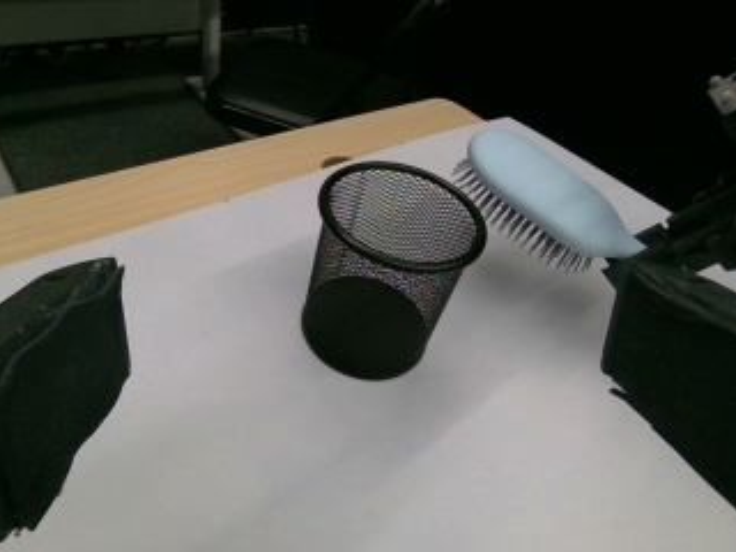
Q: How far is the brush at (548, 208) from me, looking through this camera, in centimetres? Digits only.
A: 32.6
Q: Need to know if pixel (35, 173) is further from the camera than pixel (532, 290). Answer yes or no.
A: yes
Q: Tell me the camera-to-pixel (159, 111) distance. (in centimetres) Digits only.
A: 162.7
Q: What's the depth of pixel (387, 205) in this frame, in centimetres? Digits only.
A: 30.7
